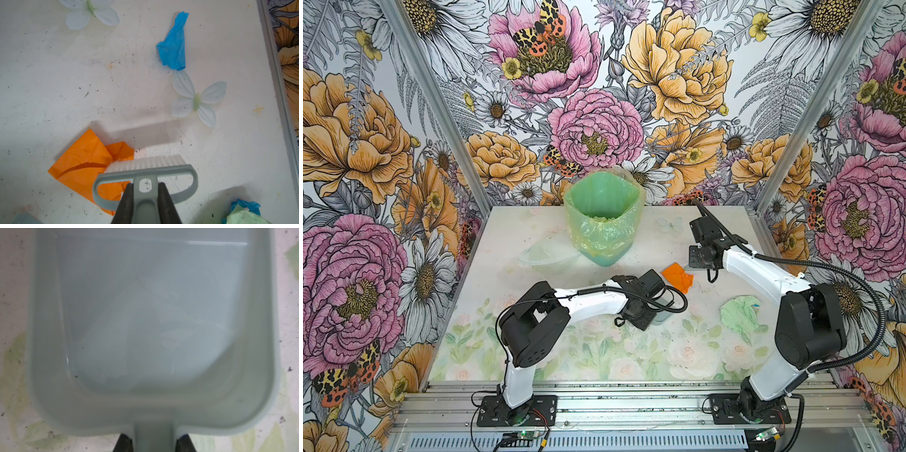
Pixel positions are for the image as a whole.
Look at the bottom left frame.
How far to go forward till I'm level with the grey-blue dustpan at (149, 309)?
3.8 centimetres
